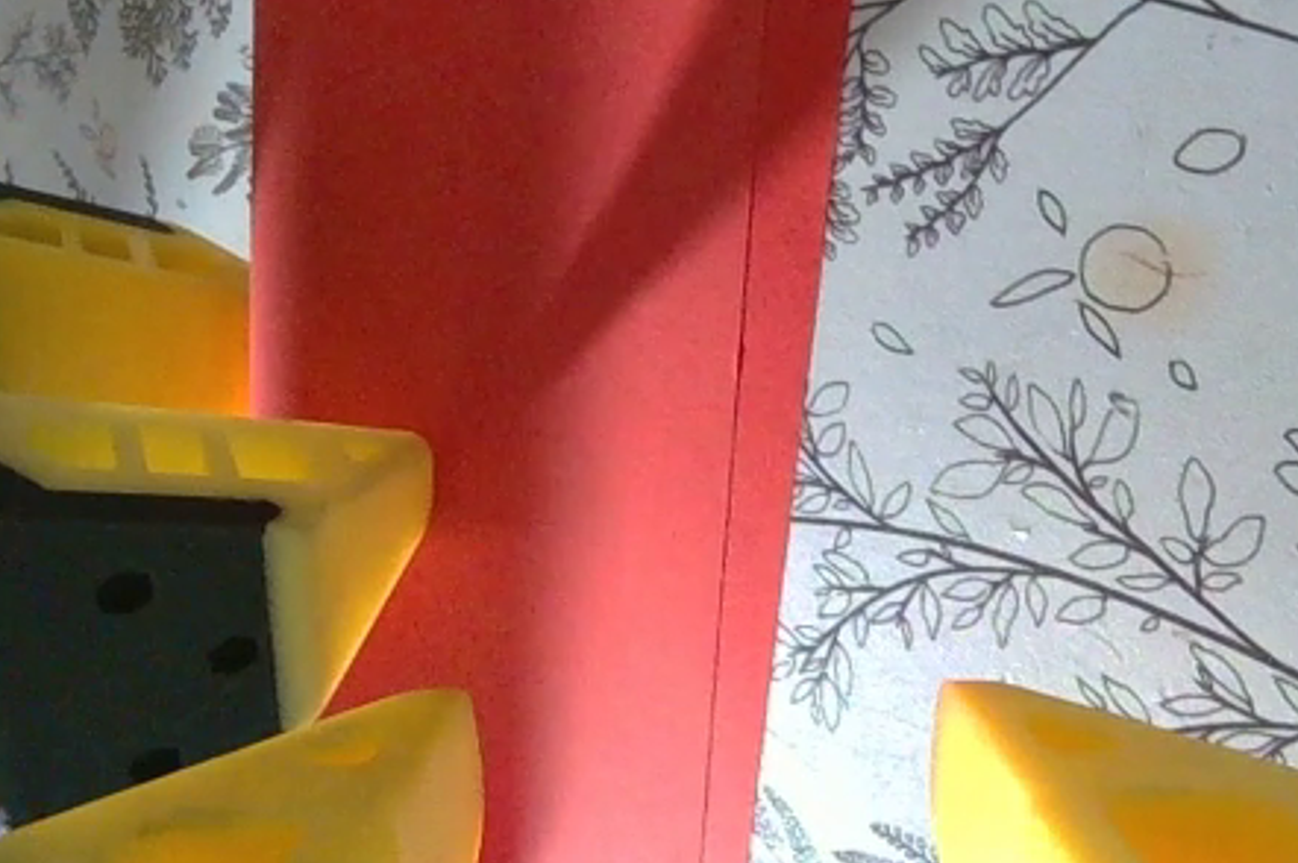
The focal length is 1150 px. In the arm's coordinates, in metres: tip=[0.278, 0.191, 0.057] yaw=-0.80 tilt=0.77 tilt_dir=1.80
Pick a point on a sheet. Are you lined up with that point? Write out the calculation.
Sheet: at (538, 133)
Going straight down, the gripper lands at: (968, 596)
Offset right in the image: about -0.057 m
Offset up in the image: about 0.054 m
Image right, in the arm's axes = (cos(yaw), sin(yaw)) = (cos(-0.80), sin(-0.80)) = (0.697, -0.717)
Image up, in the arm's axes = (-sin(yaw), cos(yaw)) = (0.717, 0.697)
Move = offset right * image right + offset up * image up = -0.057 * (0.697, -0.717) + 0.054 * (0.717, 0.697) = (-0.001, 0.079) m
Goal = tip + move = (0.278, 0.191) + (-0.001, 0.079) = (0.277, 0.270) m
Distance to move = sqrt((-0.001)^2 + 0.079^2) = 0.079 m
Lined up (within 0.02 m)? 0.079 >= 0.02, so no
